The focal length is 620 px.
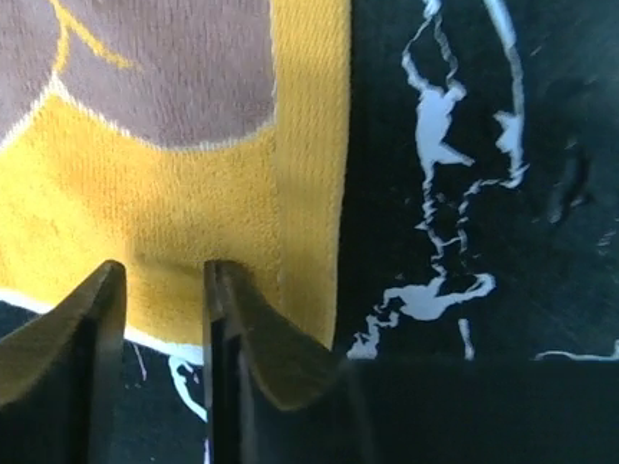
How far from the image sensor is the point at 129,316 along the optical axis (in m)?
0.172

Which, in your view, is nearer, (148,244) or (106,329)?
(106,329)

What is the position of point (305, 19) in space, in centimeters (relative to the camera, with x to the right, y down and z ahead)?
(-0.1, -3.9, 11.5)

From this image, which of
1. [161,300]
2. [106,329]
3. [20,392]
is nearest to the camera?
[20,392]

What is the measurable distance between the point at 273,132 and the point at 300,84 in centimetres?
1.2

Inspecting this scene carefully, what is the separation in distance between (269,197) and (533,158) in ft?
0.171

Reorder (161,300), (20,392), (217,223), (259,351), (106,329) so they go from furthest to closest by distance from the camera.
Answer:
(161,300), (217,223), (106,329), (259,351), (20,392)

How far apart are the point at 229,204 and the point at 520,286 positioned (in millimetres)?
62

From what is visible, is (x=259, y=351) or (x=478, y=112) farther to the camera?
(x=478, y=112)

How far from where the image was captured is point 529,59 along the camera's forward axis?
108 mm

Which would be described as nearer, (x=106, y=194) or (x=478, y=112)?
(x=478, y=112)

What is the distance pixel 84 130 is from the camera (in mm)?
144

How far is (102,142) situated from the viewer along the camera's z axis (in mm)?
144

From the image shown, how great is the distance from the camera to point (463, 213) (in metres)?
0.125

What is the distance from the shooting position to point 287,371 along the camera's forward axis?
0.268ft

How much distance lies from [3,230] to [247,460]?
5.45 inches

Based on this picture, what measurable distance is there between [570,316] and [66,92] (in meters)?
0.118

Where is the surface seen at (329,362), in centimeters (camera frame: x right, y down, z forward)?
(0.2, 1.8, 8.7)

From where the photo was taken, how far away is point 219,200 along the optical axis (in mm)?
141

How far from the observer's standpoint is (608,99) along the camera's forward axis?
0.352 ft

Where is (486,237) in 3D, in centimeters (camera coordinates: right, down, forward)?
(3.3, 0.1, 12.6)

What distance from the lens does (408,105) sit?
0.386 feet
